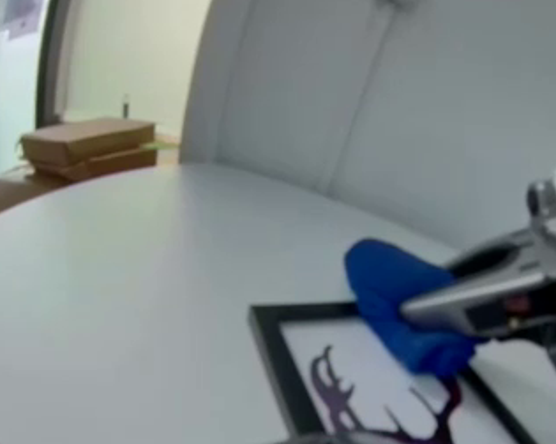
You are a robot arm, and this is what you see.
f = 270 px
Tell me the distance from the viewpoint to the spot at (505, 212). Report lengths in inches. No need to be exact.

Approx. 20 inches

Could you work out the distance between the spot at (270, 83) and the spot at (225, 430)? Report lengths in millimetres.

Approx. 637 millimetres

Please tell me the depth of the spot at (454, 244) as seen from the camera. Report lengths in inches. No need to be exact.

Approx. 22 inches

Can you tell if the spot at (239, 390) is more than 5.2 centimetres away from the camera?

Yes

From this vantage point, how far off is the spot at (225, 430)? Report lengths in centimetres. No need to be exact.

Approx. 10 centimetres

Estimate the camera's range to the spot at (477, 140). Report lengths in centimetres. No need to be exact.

Approx. 50 centimetres

